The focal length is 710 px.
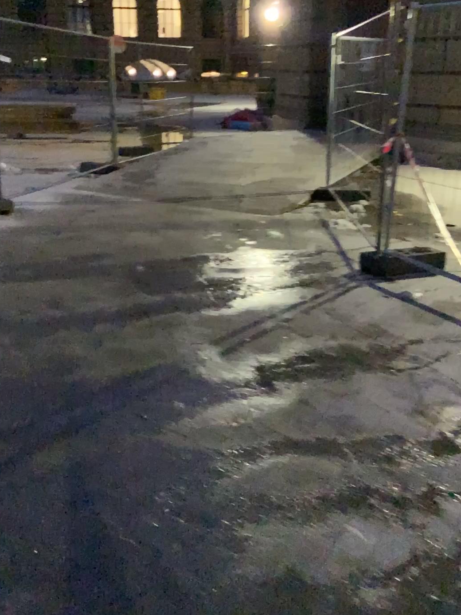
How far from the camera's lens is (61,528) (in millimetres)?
2378

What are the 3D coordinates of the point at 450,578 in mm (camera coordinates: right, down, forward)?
(670, 823, 2227)

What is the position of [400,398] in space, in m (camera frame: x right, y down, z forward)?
(0.80, 0.43, 3.38)

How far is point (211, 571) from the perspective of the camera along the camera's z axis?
220 centimetres

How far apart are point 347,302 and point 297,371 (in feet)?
3.84

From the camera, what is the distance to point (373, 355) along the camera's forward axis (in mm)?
3871

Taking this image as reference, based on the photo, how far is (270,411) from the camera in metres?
3.23

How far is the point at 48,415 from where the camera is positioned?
10.3ft

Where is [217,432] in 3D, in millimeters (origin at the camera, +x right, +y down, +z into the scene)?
(-55, 526, 3042)

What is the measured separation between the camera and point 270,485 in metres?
2.68

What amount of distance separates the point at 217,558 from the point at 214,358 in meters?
1.61

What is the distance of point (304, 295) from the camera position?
4.79 metres

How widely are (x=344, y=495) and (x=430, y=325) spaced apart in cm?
194

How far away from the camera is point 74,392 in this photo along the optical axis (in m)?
3.36

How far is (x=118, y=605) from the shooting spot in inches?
81.1
